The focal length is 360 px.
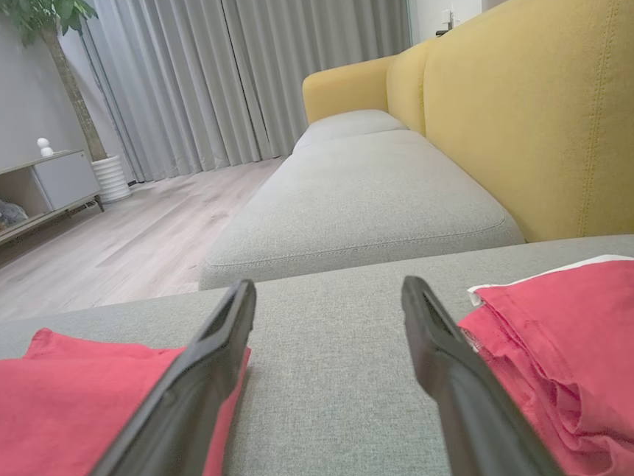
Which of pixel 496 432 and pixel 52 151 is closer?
pixel 496 432

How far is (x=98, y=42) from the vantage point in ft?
11.225

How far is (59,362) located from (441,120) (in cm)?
121.4

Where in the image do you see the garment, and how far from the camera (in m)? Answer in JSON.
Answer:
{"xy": [36, 401], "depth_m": 0.216}

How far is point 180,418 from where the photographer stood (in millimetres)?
66

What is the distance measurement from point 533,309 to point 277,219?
1.669ft

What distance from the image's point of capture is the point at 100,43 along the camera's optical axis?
3.420m

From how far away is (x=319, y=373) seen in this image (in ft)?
0.834

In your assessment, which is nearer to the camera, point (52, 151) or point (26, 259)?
point (26, 259)

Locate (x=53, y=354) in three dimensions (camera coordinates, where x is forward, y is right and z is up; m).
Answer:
(0.290, -0.215, -0.095)

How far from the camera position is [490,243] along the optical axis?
1.804 feet

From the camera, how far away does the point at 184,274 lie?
1.439m

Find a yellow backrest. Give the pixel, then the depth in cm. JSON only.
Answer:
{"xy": [587, 113], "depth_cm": 46.8}

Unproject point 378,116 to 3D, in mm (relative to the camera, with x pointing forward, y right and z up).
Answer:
(2115, 354, 696)

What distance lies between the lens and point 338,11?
10.471 feet

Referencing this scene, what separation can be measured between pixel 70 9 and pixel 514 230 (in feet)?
10.810

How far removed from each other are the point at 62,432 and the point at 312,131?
2.059 meters

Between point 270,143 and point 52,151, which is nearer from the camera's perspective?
point 52,151

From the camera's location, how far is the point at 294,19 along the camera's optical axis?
3242 mm
